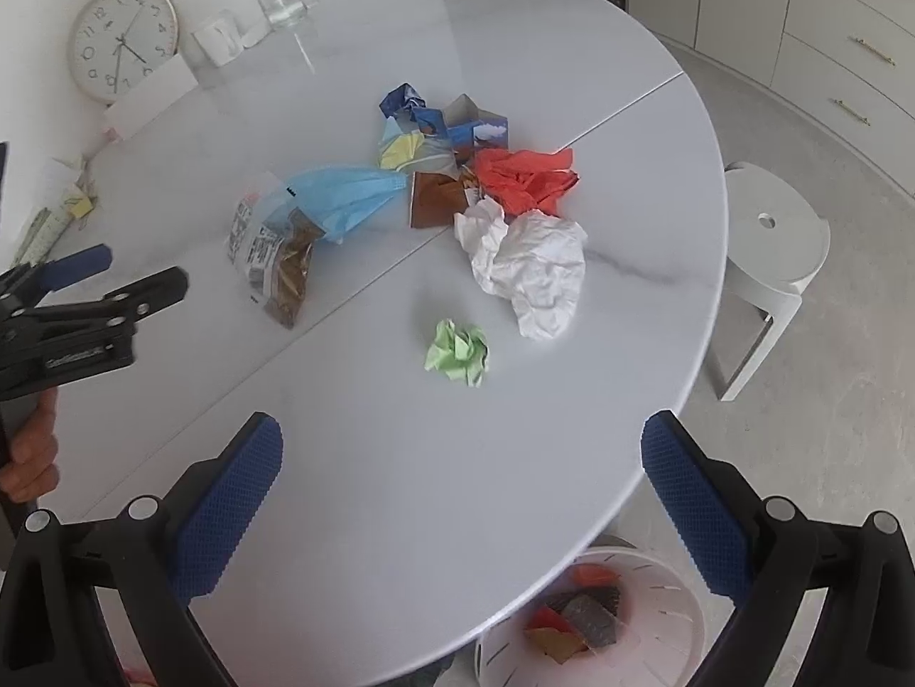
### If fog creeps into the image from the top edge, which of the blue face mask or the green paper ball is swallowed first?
the blue face mask

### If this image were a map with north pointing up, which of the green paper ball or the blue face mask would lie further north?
the blue face mask

